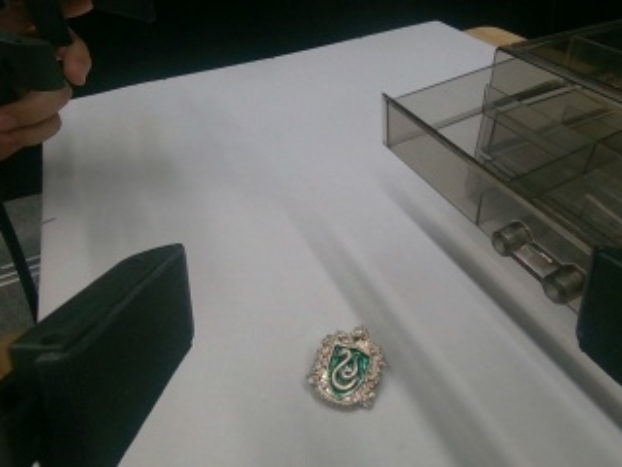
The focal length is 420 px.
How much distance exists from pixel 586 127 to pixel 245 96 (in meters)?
0.331

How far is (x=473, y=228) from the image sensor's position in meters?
0.276

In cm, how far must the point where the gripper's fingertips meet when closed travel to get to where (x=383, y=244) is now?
16.2

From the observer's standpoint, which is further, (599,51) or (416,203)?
(416,203)

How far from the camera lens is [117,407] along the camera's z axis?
67 mm

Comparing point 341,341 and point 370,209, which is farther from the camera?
point 370,209

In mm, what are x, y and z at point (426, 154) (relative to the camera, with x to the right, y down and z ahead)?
(54, -37, 194)

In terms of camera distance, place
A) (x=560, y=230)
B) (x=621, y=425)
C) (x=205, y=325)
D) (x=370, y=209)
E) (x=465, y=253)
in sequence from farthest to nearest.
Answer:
(x=370, y=209) → (x=465, y=253) → (x=205, y=325) → (x=621, y=425) → (x=560, y=230)

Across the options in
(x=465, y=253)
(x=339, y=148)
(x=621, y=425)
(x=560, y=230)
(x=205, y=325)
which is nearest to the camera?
(x=560, y=230)

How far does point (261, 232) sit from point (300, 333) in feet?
0.282

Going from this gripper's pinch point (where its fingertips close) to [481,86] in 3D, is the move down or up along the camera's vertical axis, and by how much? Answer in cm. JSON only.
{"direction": "up", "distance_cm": 8.9}

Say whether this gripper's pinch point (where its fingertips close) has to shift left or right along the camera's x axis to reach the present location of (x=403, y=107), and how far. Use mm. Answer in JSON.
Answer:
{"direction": "right", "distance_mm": 29}

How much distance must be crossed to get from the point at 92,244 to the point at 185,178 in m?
0.086

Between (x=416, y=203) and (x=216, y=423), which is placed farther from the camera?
(x=416, y=203)

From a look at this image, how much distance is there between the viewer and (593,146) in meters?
0.183

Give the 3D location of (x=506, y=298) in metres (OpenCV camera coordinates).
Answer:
(0.111, 0.037, 0.232)

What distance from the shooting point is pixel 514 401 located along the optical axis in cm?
19.0

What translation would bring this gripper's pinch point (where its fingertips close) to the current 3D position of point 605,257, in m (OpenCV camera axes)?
(0.039, -0.002, -0.036)

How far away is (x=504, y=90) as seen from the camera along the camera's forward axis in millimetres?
228

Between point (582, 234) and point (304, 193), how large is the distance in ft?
0.683

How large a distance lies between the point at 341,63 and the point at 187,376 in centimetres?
40.6

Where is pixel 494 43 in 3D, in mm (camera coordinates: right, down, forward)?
(246, -254, 547)

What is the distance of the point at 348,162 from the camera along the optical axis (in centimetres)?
34.2

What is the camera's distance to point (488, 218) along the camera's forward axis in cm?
16.9

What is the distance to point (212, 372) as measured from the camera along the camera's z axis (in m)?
0.213

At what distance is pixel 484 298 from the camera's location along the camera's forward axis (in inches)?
9.18
